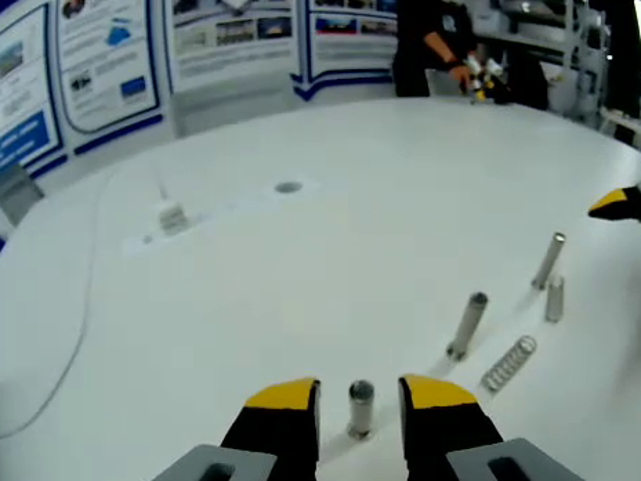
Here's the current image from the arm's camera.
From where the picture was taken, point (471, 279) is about 0.8 ft away.
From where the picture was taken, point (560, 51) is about 4.0 ft away.
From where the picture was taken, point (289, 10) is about 5.2 ft away.
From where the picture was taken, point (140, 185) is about 1.7 ft away.
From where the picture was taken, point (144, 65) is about 4.5 ft away.
